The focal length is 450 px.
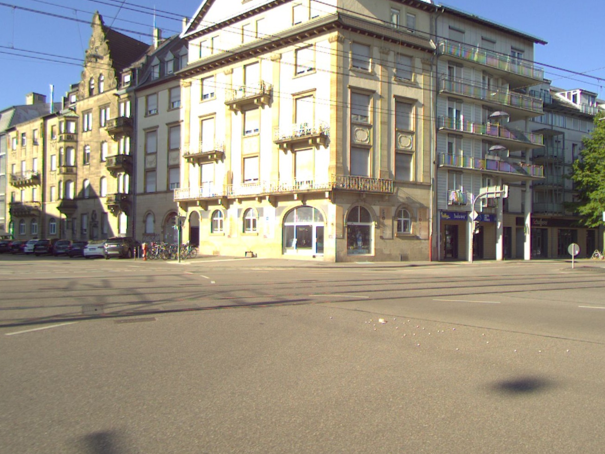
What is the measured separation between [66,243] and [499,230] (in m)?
41.1

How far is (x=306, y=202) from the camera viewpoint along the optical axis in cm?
3192

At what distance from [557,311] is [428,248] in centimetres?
2627

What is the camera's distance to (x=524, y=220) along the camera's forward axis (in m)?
40.8

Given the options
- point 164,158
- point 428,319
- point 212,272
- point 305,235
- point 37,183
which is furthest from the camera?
point 37,183

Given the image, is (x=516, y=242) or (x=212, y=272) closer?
(x=212, y=272)

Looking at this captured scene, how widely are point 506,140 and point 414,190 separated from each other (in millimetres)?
12290

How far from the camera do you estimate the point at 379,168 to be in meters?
32.2

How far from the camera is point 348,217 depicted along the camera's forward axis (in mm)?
31211

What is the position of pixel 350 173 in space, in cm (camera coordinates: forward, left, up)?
(3058, -320, 345)

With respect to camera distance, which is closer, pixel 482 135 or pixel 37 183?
pixel 482 135

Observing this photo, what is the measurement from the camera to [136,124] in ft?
144

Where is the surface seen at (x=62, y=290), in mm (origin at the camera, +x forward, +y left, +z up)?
(10756, 5687, -1447)

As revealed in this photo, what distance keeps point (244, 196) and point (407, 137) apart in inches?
511

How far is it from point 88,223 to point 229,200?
850 inches

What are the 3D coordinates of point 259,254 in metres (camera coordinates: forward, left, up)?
(32.88, 3.15, -1.91)

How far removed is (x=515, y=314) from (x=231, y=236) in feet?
96.4

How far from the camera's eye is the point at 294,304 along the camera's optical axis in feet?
28.9

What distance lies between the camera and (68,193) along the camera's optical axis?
50742 millimetres

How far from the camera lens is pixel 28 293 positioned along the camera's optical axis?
10017mm

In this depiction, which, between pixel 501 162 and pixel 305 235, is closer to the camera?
pixel 305 235

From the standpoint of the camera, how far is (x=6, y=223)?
61401 millimetres

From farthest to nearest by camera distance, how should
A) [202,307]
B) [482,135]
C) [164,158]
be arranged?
[164,158]
[482,135]
[202,307]
